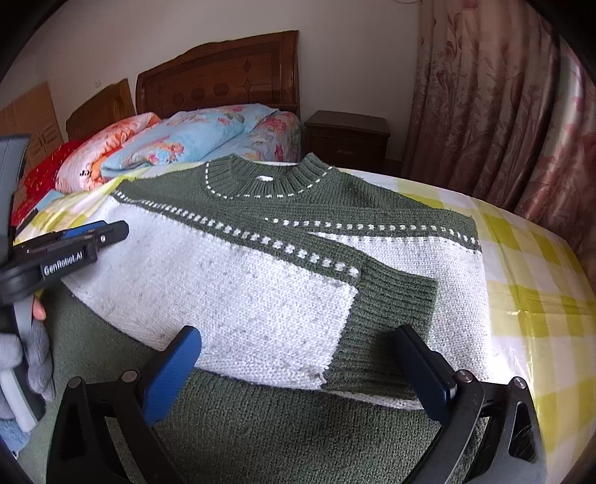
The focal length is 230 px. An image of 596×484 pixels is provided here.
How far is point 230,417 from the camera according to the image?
9.2 cm

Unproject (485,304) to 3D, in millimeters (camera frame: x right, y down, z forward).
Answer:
(127, 30, 113)

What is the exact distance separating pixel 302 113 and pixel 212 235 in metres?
1.535

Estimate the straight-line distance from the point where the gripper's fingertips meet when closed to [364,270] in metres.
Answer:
0.050

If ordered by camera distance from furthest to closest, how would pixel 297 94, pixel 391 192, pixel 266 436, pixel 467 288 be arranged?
pixel 297 94 → pixel 391 192 → pixel 467 288 → pixel 266 436

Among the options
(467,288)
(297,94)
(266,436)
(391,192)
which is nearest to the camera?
(266,436)

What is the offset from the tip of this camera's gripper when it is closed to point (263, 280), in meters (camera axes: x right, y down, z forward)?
(-0.020, -0.025, 0.003)

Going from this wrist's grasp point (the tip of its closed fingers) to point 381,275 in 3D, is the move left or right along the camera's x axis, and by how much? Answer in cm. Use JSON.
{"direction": "right", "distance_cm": 4.9}

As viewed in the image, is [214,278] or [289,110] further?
[289,110]

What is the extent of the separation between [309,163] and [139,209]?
7.09 inches

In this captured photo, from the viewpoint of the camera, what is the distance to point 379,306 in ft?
0.386

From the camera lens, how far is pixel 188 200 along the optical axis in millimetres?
191

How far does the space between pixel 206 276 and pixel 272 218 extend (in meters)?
0.069

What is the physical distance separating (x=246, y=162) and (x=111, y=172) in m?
0.868

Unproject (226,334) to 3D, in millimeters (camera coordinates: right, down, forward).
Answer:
(-38, 39, 114)

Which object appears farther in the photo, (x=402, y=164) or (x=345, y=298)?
(x=402, y=164)

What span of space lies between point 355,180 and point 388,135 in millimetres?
1065

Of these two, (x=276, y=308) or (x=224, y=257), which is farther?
(x=224, y=257)

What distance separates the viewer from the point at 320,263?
5.45 inches

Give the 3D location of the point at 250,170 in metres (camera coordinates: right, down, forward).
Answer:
(-0.054, -0.105, 0.250)

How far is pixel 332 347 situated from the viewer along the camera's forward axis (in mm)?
106

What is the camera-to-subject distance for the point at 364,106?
1.178 metres

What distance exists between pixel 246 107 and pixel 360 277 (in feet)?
4.224

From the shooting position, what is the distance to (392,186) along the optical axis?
239 millimetres

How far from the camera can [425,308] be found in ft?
0.373

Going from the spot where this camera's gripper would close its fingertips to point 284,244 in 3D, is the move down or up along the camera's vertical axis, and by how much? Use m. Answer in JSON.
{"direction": "up", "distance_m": 0.047}

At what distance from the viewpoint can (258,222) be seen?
16.3cm
